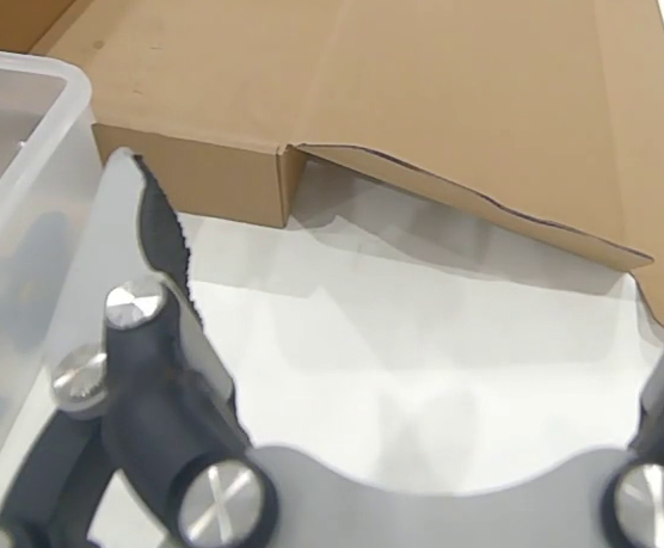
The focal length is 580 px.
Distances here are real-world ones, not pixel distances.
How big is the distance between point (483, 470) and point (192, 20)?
0.353m

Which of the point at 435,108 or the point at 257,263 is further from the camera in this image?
the point at 257,263

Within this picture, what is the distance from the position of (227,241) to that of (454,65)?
0.540ft

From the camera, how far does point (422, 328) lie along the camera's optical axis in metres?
0.305

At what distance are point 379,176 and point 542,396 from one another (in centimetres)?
13.4

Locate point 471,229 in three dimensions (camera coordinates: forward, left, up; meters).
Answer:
(0.332, -0.080, 0.024)

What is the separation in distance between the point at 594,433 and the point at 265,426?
0.499 ft

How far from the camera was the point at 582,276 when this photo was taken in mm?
315

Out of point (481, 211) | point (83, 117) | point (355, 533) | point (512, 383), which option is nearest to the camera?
point (355, 533)

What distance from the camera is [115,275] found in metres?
0.099

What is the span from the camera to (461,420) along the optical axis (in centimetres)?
28.3

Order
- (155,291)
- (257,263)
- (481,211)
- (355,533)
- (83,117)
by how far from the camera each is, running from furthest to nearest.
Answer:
1. (257,263)
2. (481,211)
3. (83,117)
4. (155,291)
5. (355,533)

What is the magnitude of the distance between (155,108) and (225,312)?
0.494 ft

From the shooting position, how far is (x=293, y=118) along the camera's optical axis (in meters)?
0.371

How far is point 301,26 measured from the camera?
41.5 cm

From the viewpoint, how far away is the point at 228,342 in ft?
0.997

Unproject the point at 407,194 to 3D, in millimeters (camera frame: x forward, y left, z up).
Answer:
(344, -45, 46)

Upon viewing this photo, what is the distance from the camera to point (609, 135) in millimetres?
336

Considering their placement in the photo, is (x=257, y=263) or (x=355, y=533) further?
(x=257, y=263)

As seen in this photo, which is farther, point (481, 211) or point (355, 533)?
point (481, 211)

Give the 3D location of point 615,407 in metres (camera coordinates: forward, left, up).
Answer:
(0.283, -0.138, -0.068)

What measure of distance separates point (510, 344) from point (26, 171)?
22.8 centimetres

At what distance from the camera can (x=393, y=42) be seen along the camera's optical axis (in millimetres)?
320
